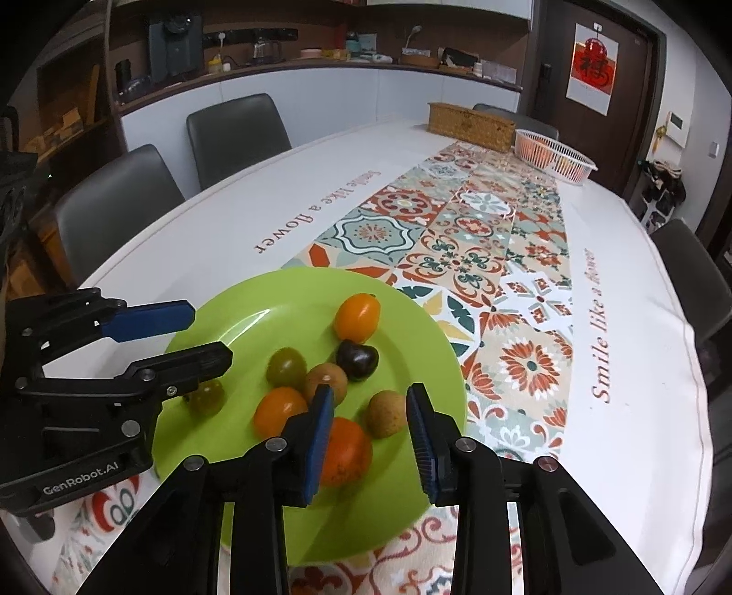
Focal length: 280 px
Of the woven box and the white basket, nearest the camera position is the white basket.
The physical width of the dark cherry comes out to 28 millimeters.
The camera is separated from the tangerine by 128 millimeters.
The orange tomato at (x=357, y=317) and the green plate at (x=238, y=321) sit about 99 millimeters from each other.
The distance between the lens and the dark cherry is 177 millimeters.
